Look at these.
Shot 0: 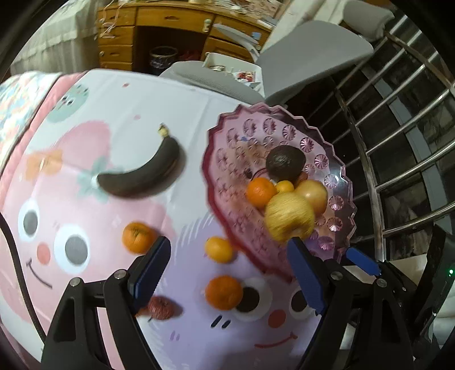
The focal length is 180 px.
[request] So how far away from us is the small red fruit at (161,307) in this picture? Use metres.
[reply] 0.155
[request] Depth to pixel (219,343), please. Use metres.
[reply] 0.175
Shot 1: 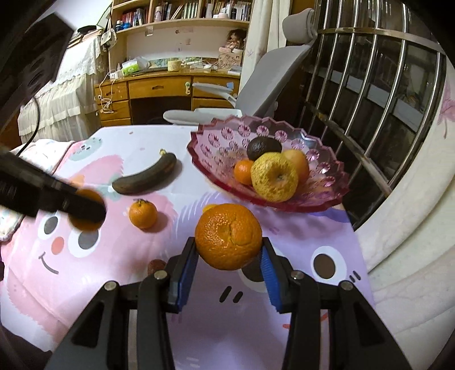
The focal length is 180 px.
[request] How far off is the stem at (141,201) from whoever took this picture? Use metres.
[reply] 0.208
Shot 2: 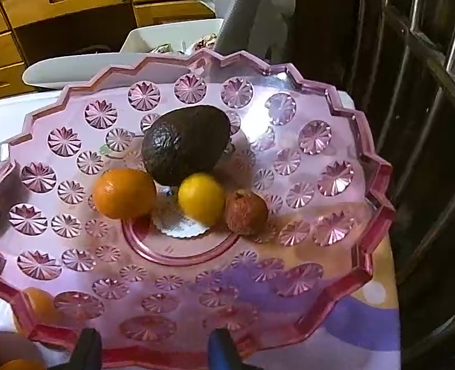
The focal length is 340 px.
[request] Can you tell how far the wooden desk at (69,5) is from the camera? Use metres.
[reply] 0.984
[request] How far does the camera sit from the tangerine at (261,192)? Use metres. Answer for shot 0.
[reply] 0.236
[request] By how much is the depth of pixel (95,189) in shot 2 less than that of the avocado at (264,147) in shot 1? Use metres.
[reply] 0.072
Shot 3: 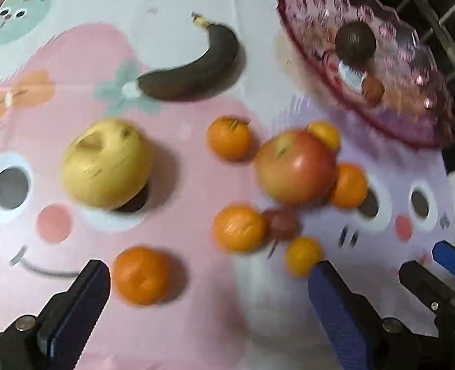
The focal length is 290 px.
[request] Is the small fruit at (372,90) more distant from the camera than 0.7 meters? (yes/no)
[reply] No.
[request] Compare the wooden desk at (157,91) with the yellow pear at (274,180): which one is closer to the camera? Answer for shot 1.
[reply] yellow pear
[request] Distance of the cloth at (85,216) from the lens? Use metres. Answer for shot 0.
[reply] 0.179
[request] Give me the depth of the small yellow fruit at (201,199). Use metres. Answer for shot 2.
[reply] 0.233
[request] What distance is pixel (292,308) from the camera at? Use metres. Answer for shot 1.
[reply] 0.062
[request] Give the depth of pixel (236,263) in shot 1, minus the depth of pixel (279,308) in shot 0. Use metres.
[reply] -0.122
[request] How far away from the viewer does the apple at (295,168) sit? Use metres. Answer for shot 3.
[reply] 0.217
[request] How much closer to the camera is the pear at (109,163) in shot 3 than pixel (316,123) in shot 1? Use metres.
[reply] 0.422
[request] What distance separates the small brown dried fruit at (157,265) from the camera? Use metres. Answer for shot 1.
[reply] 0.163
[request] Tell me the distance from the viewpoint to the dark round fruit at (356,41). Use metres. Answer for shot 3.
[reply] 0.313
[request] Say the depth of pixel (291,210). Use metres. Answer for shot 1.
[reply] 0.180
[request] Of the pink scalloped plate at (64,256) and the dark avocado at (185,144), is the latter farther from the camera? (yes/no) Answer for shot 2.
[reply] Yes.
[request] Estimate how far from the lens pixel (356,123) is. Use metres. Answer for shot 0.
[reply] 0.419
